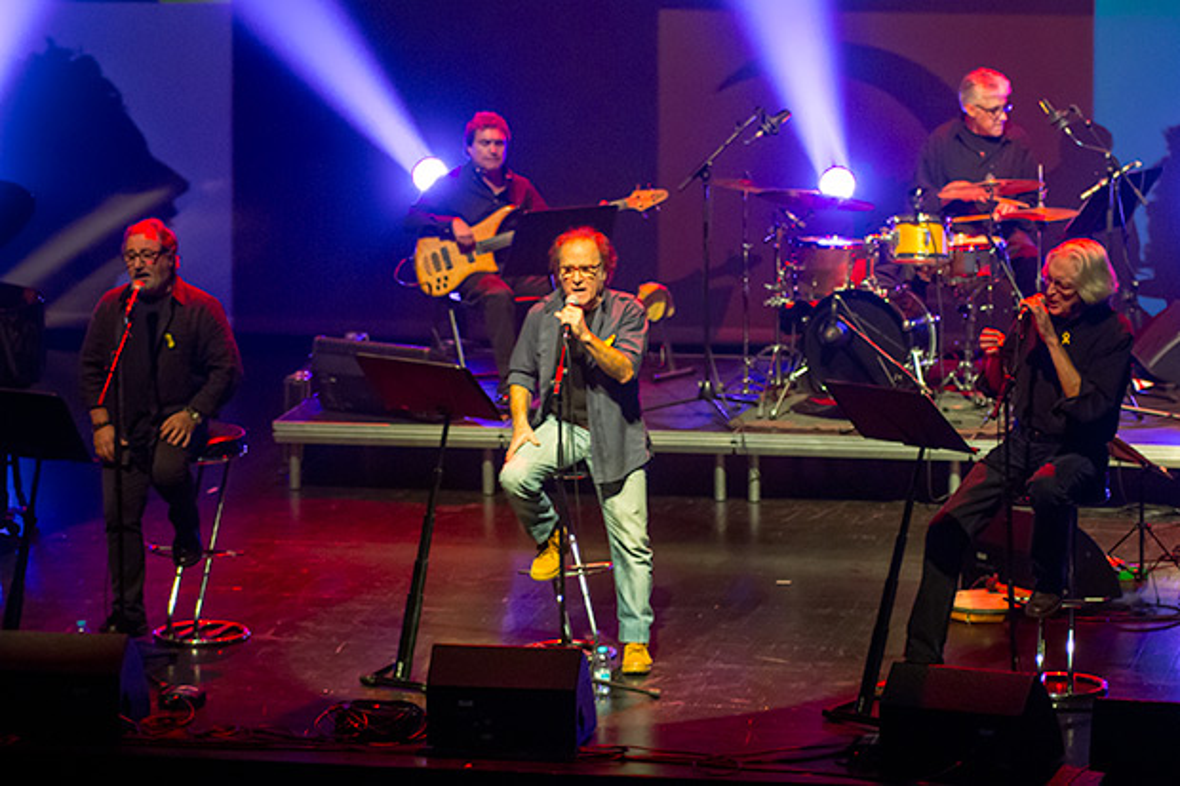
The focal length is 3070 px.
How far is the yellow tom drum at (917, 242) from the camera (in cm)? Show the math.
Opposite edges: (887, 239), (949, 239)
Real size ~ 35.5 cm
Size in pixels = 949 - 887 = 62 px
Distance from the camera = focal length * real size / size in pixels = 3070 * 35.5 / 62 = 1757.8 cm
